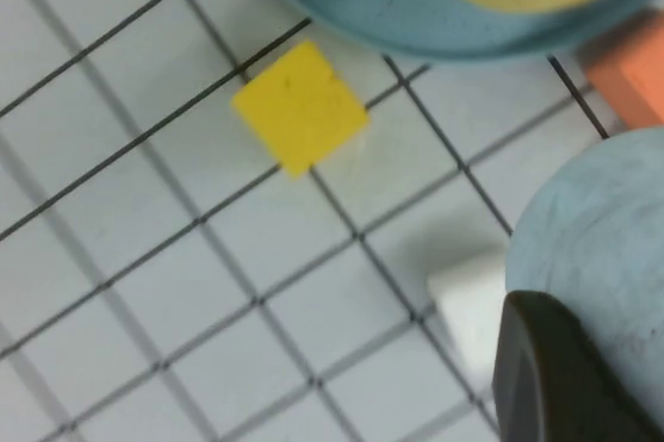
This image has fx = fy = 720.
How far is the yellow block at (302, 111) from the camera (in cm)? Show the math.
Physical size ≈ 3.6 cm
Edge pixels: (268, 68), (332, 149)
Size in the image = √((332 - 268)² + (149 - 68)²) = 103 px
Distance from the camera = focal length · physical size / size in the image = 720 · 3.6 / 103 = 25.2 cm
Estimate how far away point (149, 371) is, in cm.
30.1
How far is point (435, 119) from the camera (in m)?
0.285
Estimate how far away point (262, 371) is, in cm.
29.8
